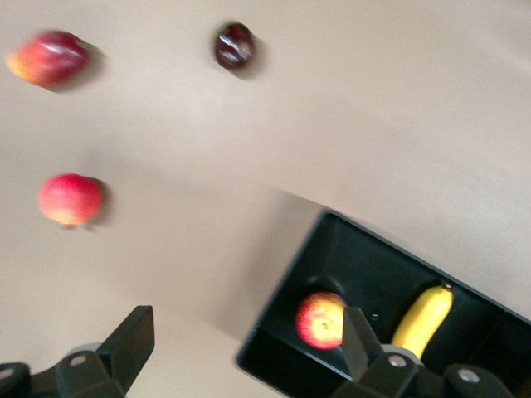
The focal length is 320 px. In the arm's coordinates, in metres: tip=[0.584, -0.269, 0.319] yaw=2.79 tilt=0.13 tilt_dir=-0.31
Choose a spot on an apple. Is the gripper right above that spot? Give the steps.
Apple: pixel (319, 313)
Going straight down, the gripper lands at: (289, 223)
Offset right in the image ~ 0.042 m
Offset up in the image ~ -0.111 m
Image right, in the arm's axes = (cos(yaw), sin(yaw)) = (cos(2.79), sin(2.79)) = (-0.939, 0.344)
Image up, in the arm's axes = (-sin(yaw), cos(yaw)) = (-0.344, -0.939)
Move = offset right * image right + offset up * image up = 0.042 * (-0.939, 0.344) + (-0.111) * (-0.344, -0.939) = (-0.001, 0.119) m
New position = tip + move = (0.584, -0.269) + (-0.001, 0.119) = (0.583, -0.150) m
Length of the move = sqrt((-0.001)**2 + 0.119**2) = 0.119 m
Lined up (within 0.02 m)? 0.119 >= 0.02, so no
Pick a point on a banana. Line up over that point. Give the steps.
Banana: pixel (428, 311)
Going straight down, the gripper lands at: (289, 223)
Offset right in the image ~ 0.189 m
Offset up in the image ~ -0.116 m
Image right, in the arm's axes = (cos(yaw), sin(yaw)) = (cos(2.79), sin(2.79)) = (-0.939, 0.344)
Image up, in the arm's axes = (-sin(yaw), cos(yaw)) = (-0.344, -0.939)
Move = offset right * image right + offset up * image up = 0.189 * (-0.939, 0.344) + (-0.116) * (-0.344, -0.939) = (-0.138, 0.174) m
New position = tip + move = (0.584, -0.269) + (-0.138, 0.174) = (0.446, -0.095) m
Length of the move = sqrt((-0.138)**2 + 0.174**2) = 0.222 m
Lined up before the move (within 0.02 m)? 0.222 >= 0.02, so no
